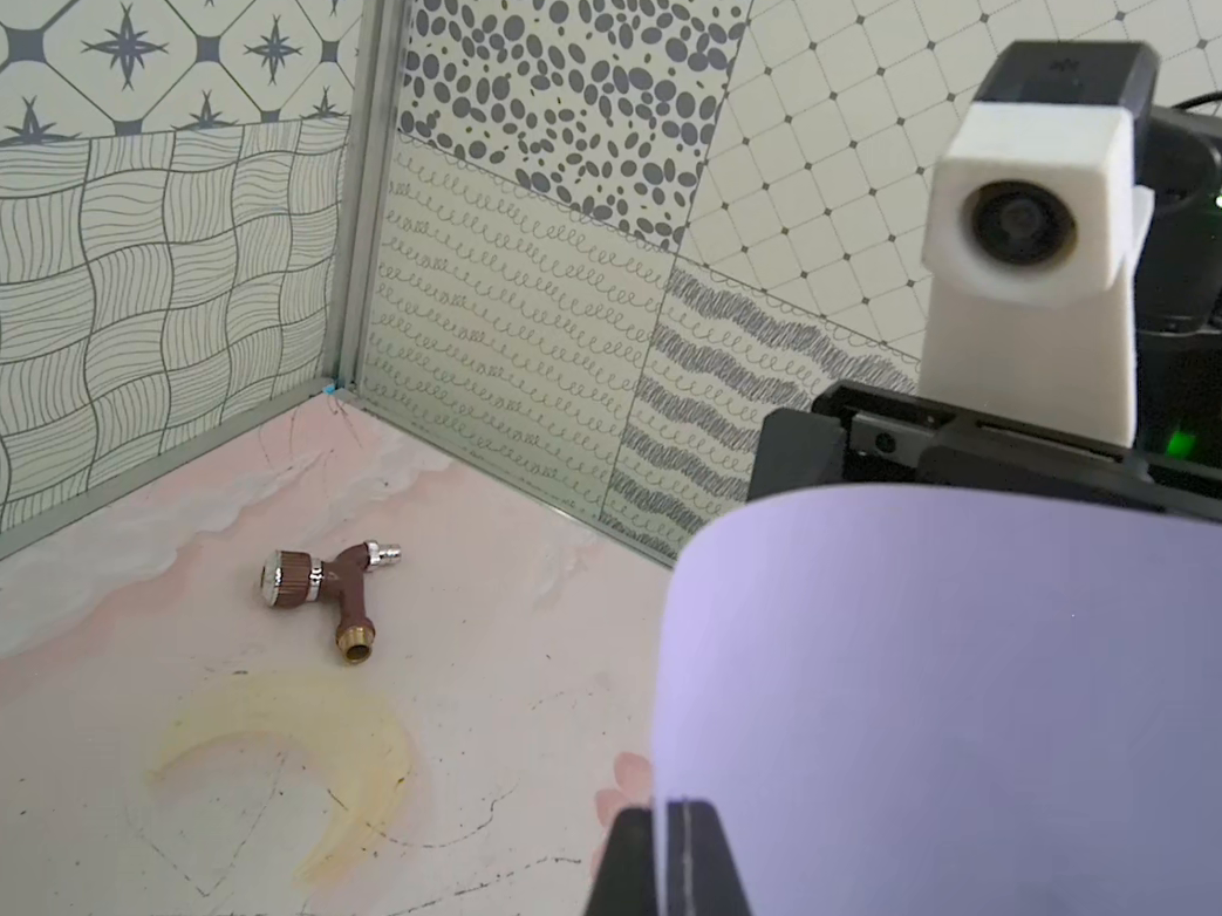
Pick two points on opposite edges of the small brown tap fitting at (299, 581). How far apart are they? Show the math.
Actual size ≈ 7.5 cm
Edges: (261, 570), (363, 601)
Apparent size = sqrt((363 - 261)^2 + (601 - 570)^2) = 107 px
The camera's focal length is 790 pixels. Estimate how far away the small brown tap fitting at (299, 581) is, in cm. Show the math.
Distance from the camera = focal length * actual size / apparent size = 790 * 7.5 / 107 = 55.4 cm
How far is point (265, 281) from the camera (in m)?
0.763
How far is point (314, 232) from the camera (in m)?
0.800
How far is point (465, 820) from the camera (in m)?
0.507
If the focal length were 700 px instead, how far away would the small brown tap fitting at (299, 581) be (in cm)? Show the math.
Distance from the camera = focal length * actual size / apparent size = 700 * 7.5 / 107 = 49.1 cm
